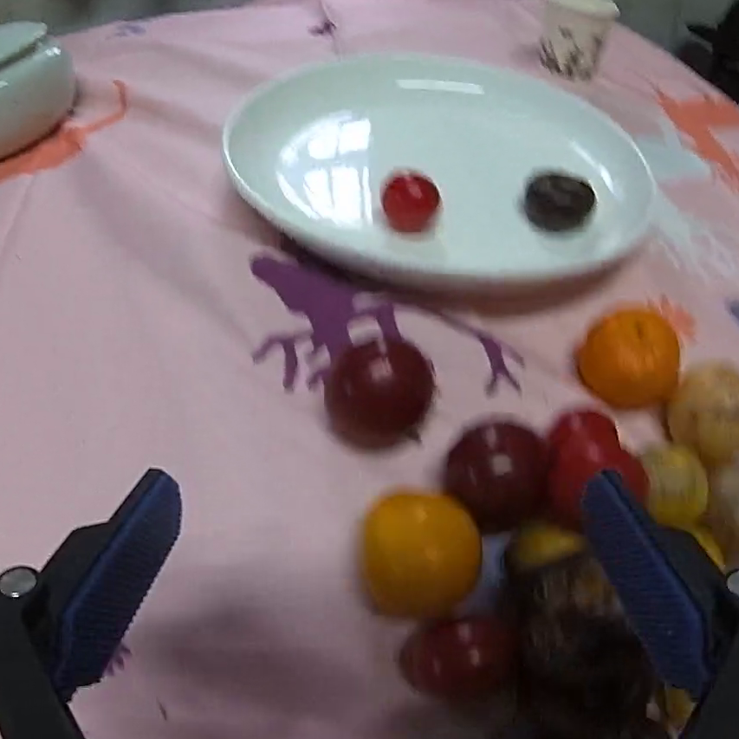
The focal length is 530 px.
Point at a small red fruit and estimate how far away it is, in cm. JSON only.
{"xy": [411, 198], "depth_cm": 25.8}
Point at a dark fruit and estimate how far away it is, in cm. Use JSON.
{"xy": [497, 464], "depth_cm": 15.8}
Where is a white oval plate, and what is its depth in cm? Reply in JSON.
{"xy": [314, 148], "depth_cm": 31.6}
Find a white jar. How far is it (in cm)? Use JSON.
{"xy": [6, 89], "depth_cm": 28.4}
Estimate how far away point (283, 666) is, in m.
0.138
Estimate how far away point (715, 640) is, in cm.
5.8
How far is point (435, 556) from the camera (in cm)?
13.7
